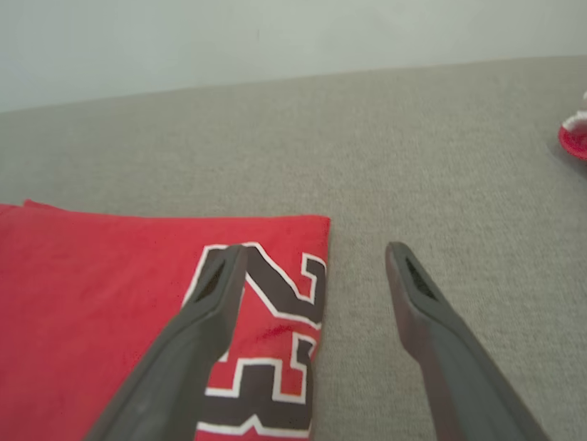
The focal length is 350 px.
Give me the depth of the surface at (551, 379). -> 150 millimetres from the camera.
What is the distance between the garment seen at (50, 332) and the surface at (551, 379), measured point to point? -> Straight line: 254 millimetres.
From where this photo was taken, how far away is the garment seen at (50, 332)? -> Roughly 189 millimetres.
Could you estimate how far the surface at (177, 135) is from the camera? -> Estimated at 359 millimetres.
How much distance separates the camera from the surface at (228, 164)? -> Roughly 308 millimetres from the viewpoint.
